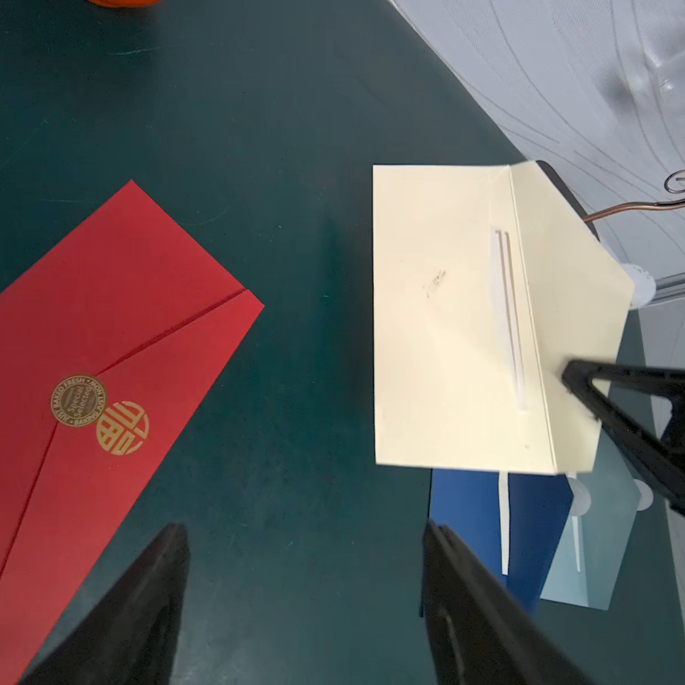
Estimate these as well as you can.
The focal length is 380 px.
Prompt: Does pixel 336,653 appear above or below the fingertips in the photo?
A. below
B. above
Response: A

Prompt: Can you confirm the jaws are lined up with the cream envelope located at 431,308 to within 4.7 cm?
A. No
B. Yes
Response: A

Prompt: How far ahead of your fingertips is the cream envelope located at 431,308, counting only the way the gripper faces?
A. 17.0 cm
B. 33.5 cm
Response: A

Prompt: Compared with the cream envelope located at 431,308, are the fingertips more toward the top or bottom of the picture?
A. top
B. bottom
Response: B

